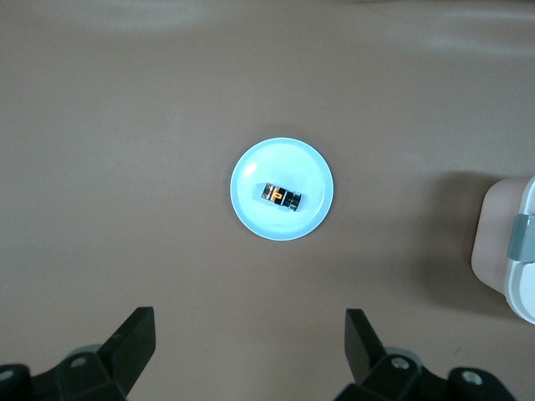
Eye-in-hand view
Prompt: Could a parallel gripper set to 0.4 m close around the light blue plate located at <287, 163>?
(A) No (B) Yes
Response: B

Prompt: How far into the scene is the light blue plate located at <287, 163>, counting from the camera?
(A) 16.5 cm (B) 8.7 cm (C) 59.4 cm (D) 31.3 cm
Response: C

